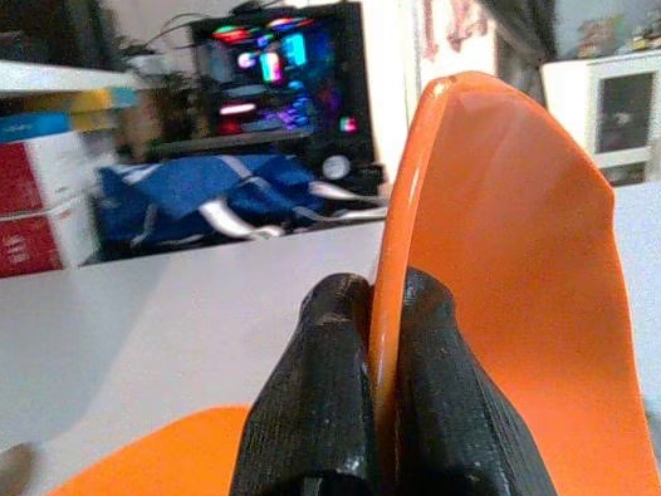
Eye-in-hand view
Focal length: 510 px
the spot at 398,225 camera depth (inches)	3.2
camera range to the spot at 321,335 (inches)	2.8
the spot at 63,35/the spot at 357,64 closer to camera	spot at 63,35
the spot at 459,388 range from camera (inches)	2.5
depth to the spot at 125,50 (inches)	46.6
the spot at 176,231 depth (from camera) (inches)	33.7
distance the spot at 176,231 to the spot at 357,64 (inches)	24.2
